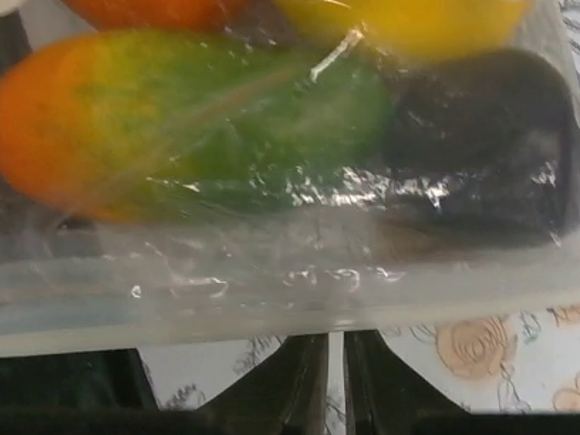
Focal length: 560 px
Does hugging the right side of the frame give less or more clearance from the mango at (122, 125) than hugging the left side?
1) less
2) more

2

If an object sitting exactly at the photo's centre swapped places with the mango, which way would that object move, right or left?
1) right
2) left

2

